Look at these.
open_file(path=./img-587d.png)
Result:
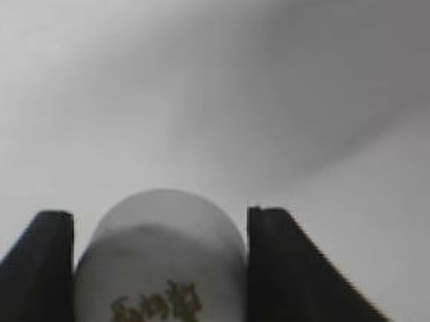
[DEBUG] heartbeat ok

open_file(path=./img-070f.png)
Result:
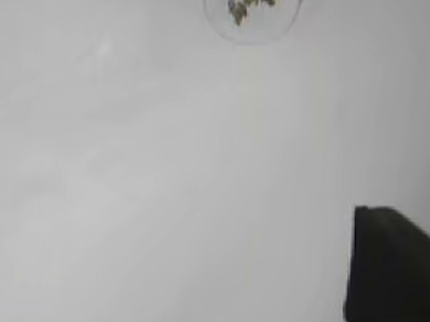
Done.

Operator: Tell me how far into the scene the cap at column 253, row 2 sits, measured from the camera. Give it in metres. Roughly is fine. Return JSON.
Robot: {"value_m": 0.21}
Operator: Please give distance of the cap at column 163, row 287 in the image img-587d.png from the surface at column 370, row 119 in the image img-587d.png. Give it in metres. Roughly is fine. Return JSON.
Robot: {"value_m": 0.07}
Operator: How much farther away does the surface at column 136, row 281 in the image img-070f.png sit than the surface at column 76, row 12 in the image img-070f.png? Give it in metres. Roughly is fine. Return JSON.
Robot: {"value_m": 0.04}
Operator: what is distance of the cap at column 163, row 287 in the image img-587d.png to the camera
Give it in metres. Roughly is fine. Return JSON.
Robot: {"value_m": 0.12}
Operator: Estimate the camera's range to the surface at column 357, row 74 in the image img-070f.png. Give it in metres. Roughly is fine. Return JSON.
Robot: {"value_m": 0.23}
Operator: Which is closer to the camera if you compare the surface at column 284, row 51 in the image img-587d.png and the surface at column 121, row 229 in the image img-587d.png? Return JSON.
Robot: {"value": "surface at column 121, row 229 in the image img-587d.png"}
